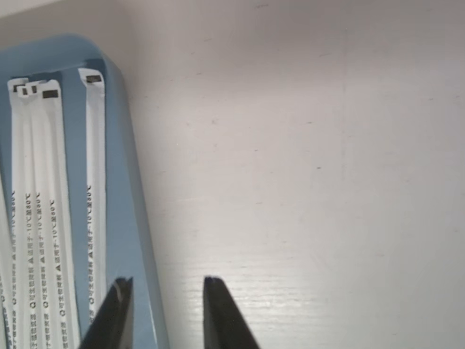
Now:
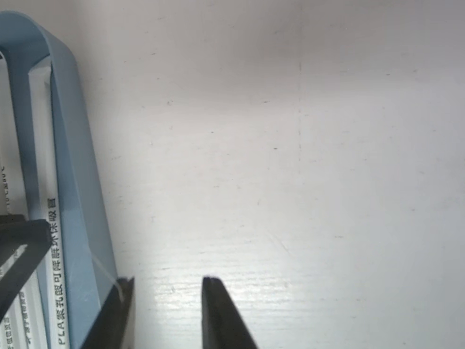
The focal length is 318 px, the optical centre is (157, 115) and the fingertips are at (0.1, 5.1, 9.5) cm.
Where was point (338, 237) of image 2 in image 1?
[380, 255]
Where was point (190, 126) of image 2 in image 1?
[234, 143]
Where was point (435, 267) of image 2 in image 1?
out of view
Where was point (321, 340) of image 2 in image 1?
out of view
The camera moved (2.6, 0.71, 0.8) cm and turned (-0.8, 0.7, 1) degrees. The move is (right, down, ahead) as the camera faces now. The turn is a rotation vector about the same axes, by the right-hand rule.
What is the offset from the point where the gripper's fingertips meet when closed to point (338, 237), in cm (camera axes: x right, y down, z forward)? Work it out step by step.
In image 1: (380, 255)
Lens distortion: small
Without the rotation = (380, 255) rotated by (0.8, -0.7, -1) degrees = (375, 245)
Parallax in x = 375 − 338 = 37 px
Pixels from centre = 375 − 157 = 218 px
Depth = (focal length × move right − pixels from centre × move ahead) / parallax = (318 × 2.6 − 218 × 0.8) / 37 = (826.8 − 174.4) / 37 = 652.4 / 37 = 17.6 cm
Right of the camera ≈ 10.0 cm
Down from the camera ≈ 6.3 cm
Offset = (right, down, depth) − fingertips = (10.0, 6.3, 17.6) − (0.1, 5.1, 9.5) = (9.9, 1.2, 8.1) cm
Is that point where the fingertips would close? no
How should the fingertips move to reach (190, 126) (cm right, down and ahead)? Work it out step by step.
In image 1: (234, 143)
Lens distortion: small
Without the rotation = (234, 143) rotated by (0.8, -0.7, -1) degrees = (230, 137)
Parallax in x = 230 − 190 = 40 px
Pixels from centre = 230 − 157 = 73 px
Depth = (focal length × move right − pixels from centre × move ahead) / parallax = (318 × 2.6 − 73 × 0.8) / 40 = (826.8 − 58.4) / 40 = 768.4 / 40 = 19.2 cm
Right of the camera = (x − centre x) × depth / focal length = (190 − 157) × 19.2 / 318 = 2.0 cm
Down from the camera = (y − centre y) × depth / focal length = (126 − 115) × 19.2 / 318 = 0.7 cm
Offset = (right, down, depth) − fingertips = (2.0, 0.7, 19.2) − (0.1, 5.1, 9.5) = (1.9, -4.4, 9.7) cm
Is that point where the fingertips would close? no
